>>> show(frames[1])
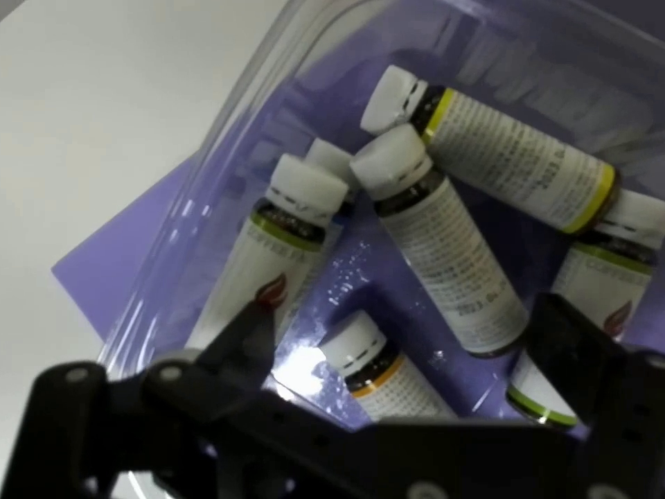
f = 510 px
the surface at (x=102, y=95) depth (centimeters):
19.0
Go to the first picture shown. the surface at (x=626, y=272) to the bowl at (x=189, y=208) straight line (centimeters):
14.9
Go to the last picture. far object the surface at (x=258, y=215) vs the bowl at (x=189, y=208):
bowl at (x=189, y=208)
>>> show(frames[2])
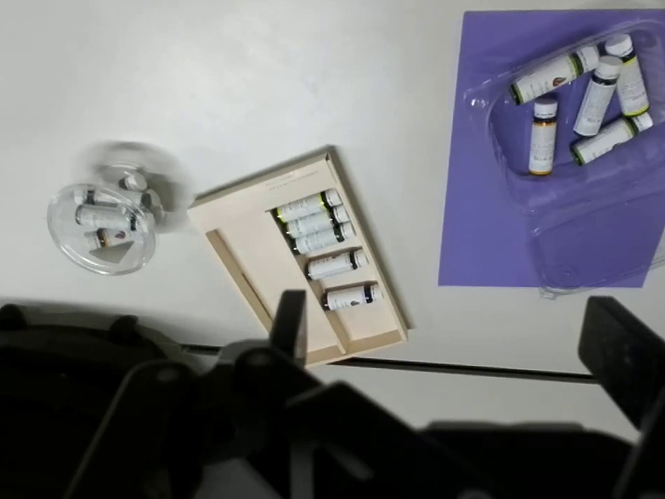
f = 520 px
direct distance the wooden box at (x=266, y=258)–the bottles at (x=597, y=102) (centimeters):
41.2
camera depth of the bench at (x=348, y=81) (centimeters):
53.9
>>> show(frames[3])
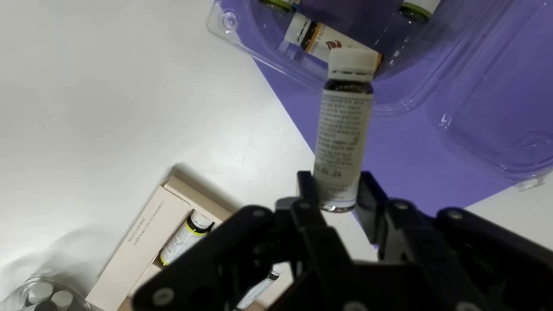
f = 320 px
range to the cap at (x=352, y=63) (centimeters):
14.3
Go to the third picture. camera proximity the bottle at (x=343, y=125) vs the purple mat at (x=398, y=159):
bottle
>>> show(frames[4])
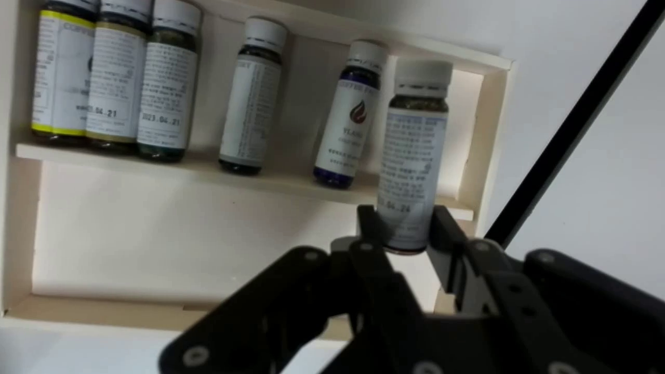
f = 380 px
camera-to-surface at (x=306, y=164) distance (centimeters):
22.4
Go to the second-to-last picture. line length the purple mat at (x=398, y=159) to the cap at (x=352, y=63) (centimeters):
18.3
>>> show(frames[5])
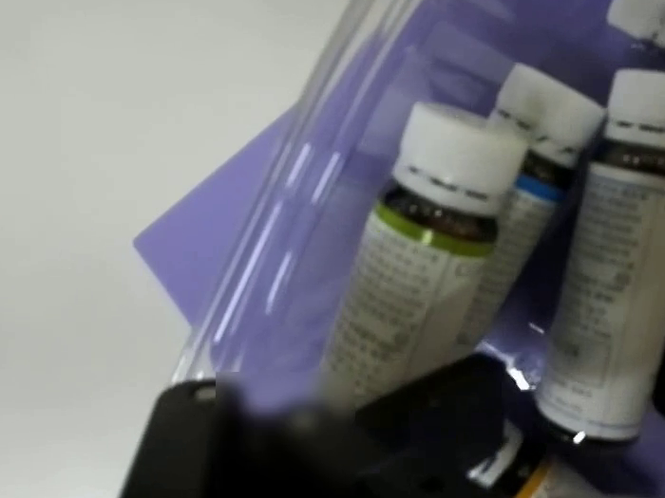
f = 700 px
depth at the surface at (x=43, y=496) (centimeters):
23.4
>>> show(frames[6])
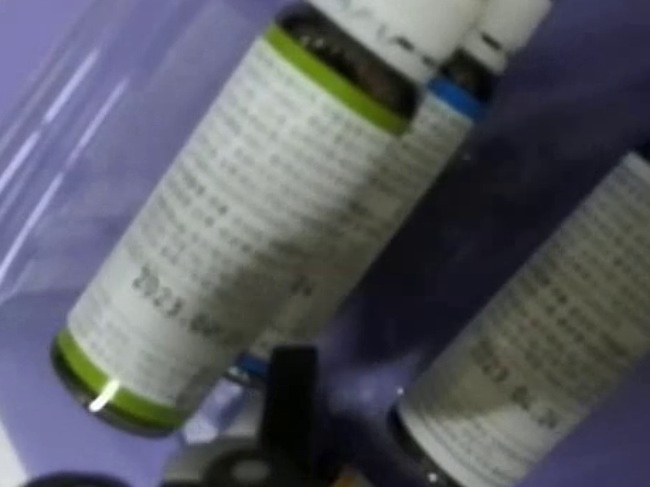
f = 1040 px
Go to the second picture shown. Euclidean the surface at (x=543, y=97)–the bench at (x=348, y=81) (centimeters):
20.3
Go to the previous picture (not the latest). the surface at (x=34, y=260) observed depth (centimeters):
21.9
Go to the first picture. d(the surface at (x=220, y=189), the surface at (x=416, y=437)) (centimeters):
12.6
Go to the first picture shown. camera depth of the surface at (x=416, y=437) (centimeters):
9.1
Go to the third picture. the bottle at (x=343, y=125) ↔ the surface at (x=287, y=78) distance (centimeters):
14.1
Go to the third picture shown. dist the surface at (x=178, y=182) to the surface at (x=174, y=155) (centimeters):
2.7
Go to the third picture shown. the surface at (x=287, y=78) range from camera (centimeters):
27.6
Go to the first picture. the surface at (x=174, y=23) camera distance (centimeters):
18.4
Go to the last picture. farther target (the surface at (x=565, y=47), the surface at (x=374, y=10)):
surface at (x=565, y=47)
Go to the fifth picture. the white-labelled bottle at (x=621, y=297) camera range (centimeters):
12.5
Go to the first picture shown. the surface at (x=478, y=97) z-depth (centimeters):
17.4
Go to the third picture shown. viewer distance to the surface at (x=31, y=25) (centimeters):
26.8
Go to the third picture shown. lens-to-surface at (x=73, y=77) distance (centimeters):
28.4
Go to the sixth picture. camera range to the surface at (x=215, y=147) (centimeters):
14.7
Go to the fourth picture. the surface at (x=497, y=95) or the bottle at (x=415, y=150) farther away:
surface at (x=497, y=95)
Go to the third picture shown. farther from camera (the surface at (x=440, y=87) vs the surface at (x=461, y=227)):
surface at (x=440, y=87)
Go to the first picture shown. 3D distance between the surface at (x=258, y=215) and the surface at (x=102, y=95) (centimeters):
9.3
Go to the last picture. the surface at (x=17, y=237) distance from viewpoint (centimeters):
19.5
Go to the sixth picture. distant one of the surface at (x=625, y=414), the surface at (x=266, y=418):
surface at (x=625, y=414)
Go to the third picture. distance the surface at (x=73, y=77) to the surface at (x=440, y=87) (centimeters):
32.4
